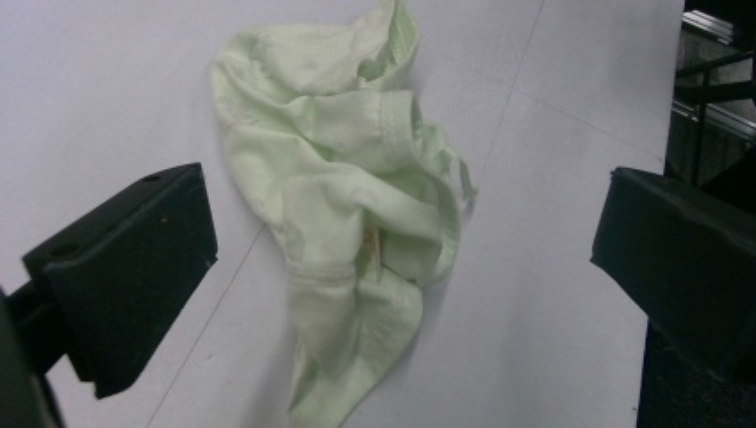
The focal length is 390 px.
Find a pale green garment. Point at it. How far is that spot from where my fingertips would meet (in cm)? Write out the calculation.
Where the fingertips would meet: at (395, 197), depth ≈ 10.8 cm
Pale green garment: at (339, 159), depth ≈ 15.4 cm
Ahead = object depth - fingertip depth = 15.4 - 10.8 = 4.6 cm
Right of the fingertips ≈ -2.0 cm
Down from the fingertips ≈ -1.7 cm
Total distance = sqrt(ahead^2 + right^2 + down^2) = sqrt(4.6^2 + (-2.0)^2 + (-1.7)^2) = 5.3 cm
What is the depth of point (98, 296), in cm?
5.7
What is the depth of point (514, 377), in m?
0.181
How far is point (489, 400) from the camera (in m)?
0.175
